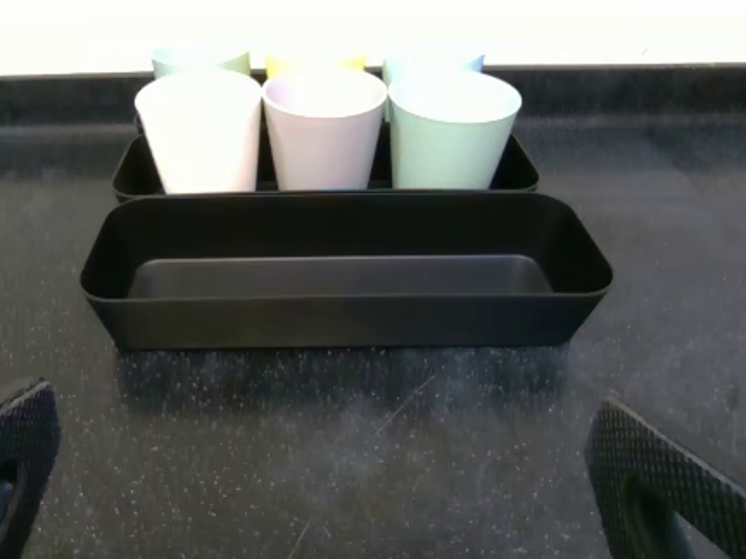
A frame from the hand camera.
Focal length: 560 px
In pixel coordinates, is x of the green cup @ (465, 147) minus x of the white cup @ (195, 107) negative or positive? Positive.
If the arm picks up the green cup @ (465, 147) and sets it down on the white cup @ (195, 107), is its sideways motion in the image rightward? No.
